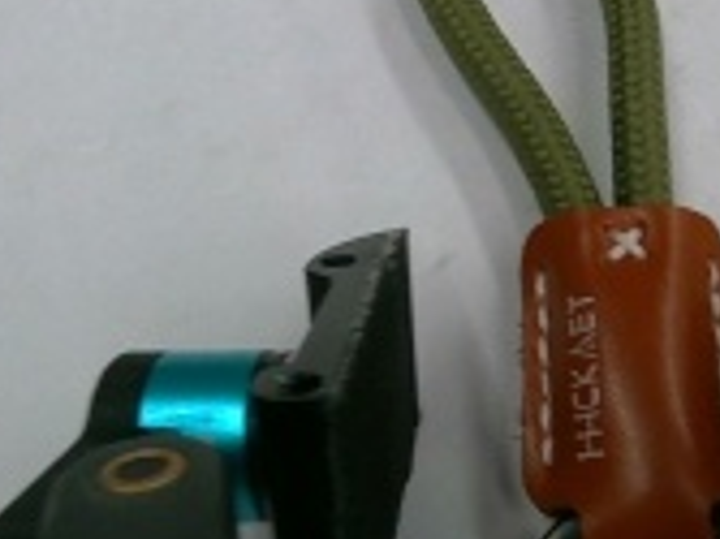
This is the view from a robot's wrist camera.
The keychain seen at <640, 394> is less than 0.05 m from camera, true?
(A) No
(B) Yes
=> (A)
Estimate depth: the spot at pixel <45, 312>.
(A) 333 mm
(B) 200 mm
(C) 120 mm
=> (C)
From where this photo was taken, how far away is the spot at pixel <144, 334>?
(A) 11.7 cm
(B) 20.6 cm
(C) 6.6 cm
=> (A)
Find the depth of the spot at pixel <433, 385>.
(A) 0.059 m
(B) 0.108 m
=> (B)
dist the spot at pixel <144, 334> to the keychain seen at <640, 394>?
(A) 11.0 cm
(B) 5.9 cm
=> (B)
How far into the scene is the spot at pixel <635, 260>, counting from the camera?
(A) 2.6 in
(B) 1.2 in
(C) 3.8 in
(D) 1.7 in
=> (C)
